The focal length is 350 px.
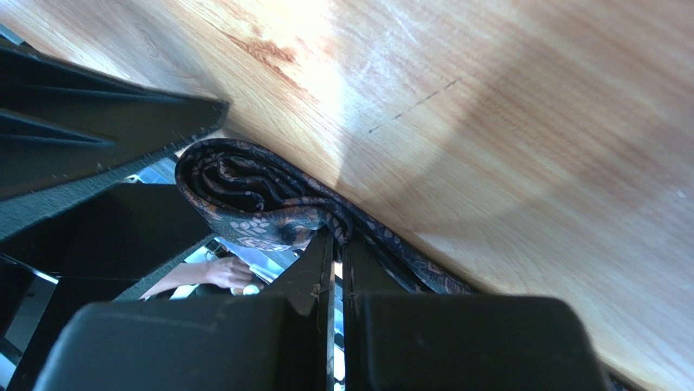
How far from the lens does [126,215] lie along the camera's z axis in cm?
16.7

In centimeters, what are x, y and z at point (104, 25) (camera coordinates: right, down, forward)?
(-9.8, -7.0, 14.3)

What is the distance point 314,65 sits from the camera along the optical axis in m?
0.078

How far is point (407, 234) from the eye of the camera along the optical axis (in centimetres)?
12.2

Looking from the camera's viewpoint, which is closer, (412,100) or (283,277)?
(412,100)

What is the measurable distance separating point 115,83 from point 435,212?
115 mm

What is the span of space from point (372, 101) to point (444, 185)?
2.7 centimetres

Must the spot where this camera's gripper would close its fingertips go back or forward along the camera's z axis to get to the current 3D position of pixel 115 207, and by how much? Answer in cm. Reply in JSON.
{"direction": "forward", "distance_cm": 2.0}

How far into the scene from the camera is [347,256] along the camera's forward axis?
10.8 cm

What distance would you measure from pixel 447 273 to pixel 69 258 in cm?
16.3

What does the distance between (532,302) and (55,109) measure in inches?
5.66

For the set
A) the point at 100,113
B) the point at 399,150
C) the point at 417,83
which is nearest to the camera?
the point at 417,83

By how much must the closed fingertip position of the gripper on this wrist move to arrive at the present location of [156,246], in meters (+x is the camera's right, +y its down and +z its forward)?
(-0.085, 0.007, 0.010)

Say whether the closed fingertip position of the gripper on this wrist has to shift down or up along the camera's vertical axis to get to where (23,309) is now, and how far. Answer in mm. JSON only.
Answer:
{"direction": "down", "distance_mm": 31}

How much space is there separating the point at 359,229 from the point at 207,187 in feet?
0.204

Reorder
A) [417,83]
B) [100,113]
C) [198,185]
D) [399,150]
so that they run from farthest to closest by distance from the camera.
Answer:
1. [198,185]
2. [100,113]
3. [399,150]
4. [417,83]

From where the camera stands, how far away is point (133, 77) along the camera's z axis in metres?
0.177

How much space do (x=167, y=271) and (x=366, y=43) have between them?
0.472 ft

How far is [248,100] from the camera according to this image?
11.4 cm

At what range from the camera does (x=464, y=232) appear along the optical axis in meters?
0.096

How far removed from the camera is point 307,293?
0.257 ft

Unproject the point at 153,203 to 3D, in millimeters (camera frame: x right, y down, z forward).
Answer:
(-93, 5, 171)

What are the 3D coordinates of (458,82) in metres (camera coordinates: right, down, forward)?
(0.019, -0.019, 0.058)

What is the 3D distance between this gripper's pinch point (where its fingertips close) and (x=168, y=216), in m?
0.085

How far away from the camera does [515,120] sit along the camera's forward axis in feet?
0.186

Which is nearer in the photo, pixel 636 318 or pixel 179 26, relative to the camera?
pixel 636 318

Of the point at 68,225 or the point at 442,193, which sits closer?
the point at 442,193
